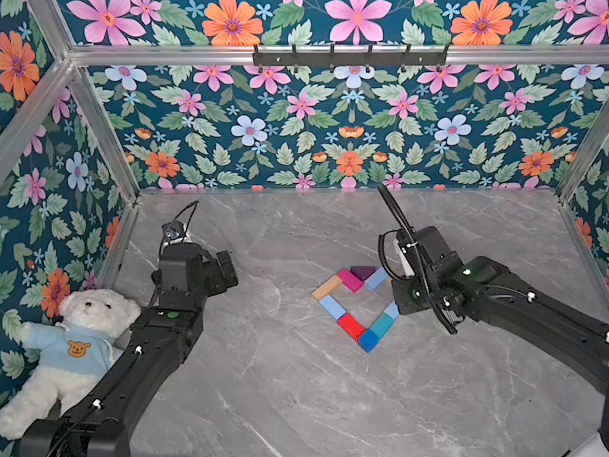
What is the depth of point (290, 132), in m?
1.123
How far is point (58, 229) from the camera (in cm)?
96.2
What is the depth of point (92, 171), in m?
1.099
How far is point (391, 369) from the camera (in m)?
0.915
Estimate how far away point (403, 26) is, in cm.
92.2
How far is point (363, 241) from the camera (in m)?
1.122
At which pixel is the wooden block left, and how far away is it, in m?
(334, 282), 1.029 m
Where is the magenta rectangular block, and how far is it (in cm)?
(348, 279), 103.8 cm
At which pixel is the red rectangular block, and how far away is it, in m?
(349, 325), 0.985 m
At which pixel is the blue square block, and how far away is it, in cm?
(368, 339), 94.8 cm
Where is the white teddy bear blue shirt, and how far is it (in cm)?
(71, 351), 84.9 cm
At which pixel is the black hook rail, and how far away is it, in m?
(264, 54), 0.932 m
